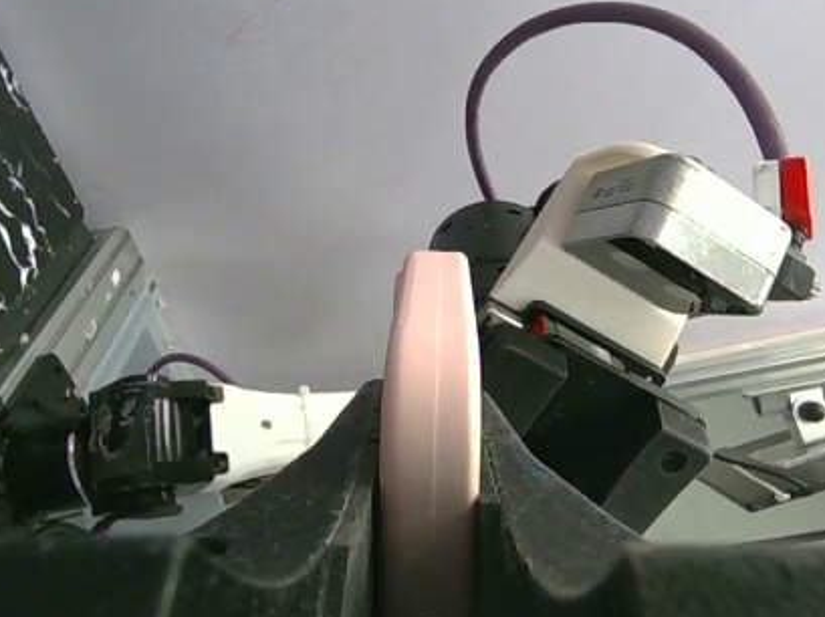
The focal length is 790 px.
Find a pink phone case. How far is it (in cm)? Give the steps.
Pixel: (432, 402)
Edges: (380, 517), (475, 519)
Span in pixels = √((475 - 380)² + (519 - 517)²) = 95 px
Real span ≈ 1.1 cm
Distance from the camera = focal length · real span / span in pixels = 790 · 1.1 / 95 = 9.1 cm
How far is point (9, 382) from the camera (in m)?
0.559
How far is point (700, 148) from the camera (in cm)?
70.3
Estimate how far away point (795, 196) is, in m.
0.206
